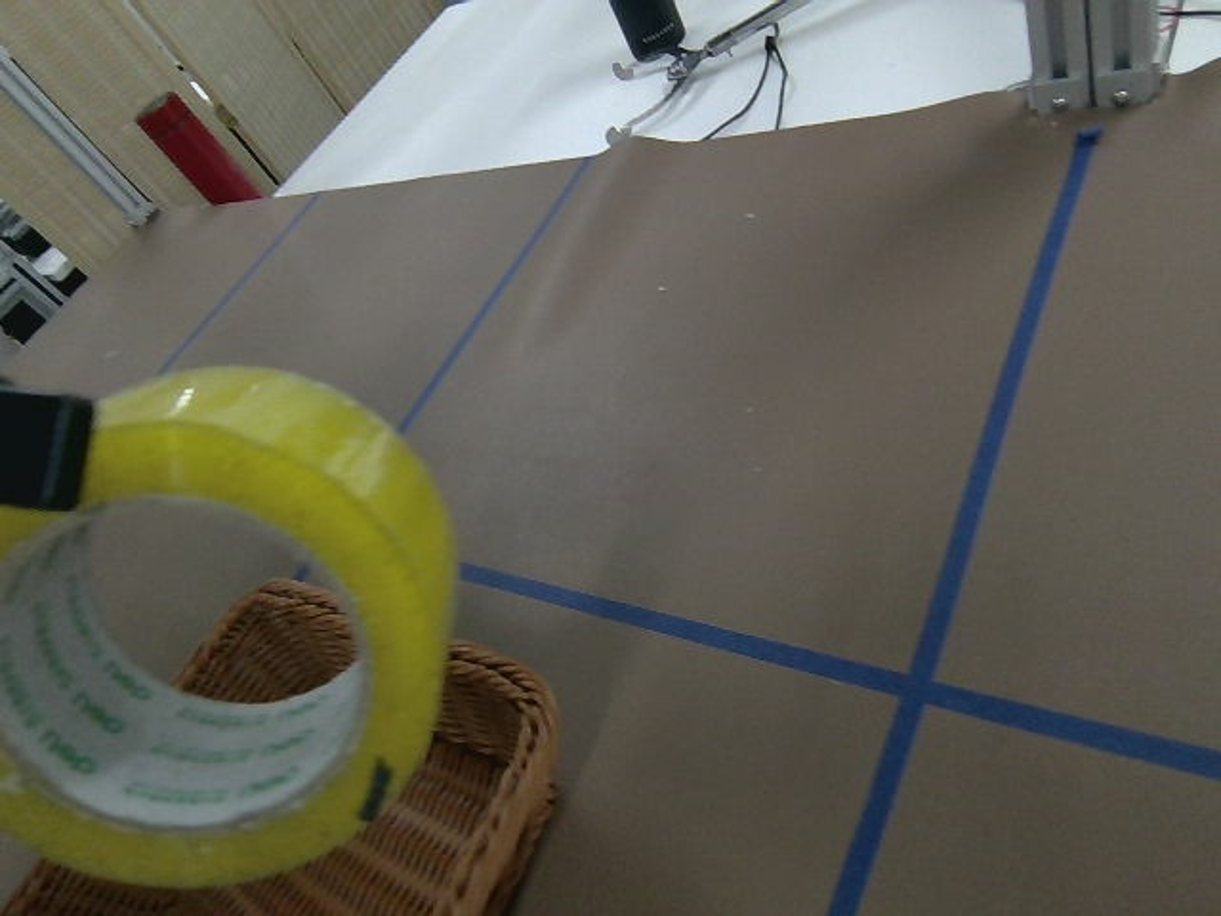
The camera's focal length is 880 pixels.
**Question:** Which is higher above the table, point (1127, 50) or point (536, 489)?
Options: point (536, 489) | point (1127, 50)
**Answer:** point (1127, 50)

